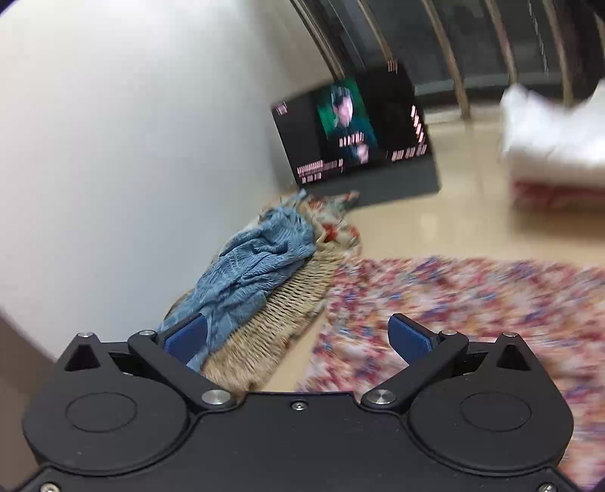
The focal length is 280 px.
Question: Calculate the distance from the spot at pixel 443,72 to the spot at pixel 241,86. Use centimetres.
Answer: approximately 43.4 centimetres

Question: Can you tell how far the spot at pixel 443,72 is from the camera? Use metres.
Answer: approximately 0.449 metres

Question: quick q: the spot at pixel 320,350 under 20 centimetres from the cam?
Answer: no

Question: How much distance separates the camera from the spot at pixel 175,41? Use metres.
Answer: approximately 0.396 metres

